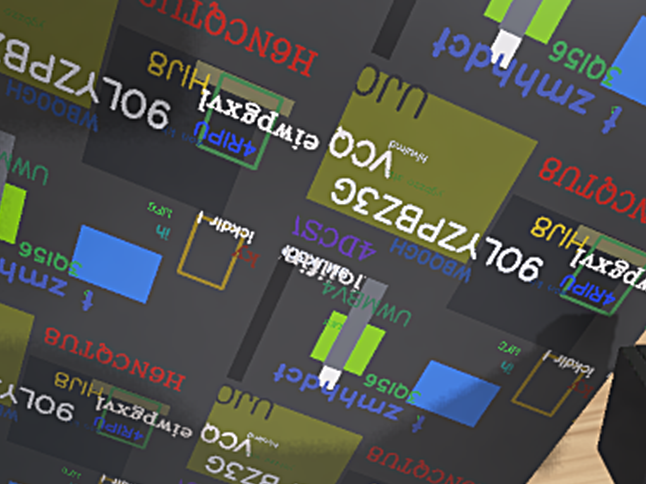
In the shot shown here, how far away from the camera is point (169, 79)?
3.87 inches

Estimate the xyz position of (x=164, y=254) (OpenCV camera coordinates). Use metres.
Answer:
(-0.024, 0.002, 0.110)

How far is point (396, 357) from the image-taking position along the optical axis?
11.6 cm

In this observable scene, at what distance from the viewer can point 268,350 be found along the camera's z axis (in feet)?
0.384

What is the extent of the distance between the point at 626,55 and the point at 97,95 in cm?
6.9

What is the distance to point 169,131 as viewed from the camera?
0.333 feet

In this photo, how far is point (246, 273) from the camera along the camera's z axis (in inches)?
4.37

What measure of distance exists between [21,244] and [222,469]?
5.2 cm

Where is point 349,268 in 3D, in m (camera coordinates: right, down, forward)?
(0.004, 0.004, 0.109)

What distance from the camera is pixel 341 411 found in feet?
0.399

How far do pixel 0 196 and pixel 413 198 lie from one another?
60mm

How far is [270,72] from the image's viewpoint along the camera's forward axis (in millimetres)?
97

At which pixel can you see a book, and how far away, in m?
(284, 239), 0.108 m

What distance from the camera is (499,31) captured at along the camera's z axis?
0.304 feet

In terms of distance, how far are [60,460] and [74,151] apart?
6.0 cm
